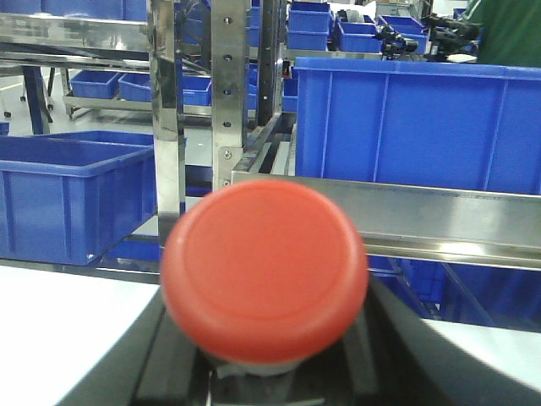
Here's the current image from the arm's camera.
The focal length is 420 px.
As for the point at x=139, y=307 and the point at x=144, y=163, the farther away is the point at x=144, y=163.
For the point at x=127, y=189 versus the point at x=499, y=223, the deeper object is the point at x=127, y=189.
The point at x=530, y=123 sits 19.8 in from the camera.
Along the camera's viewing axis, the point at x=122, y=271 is 28.4 in out.
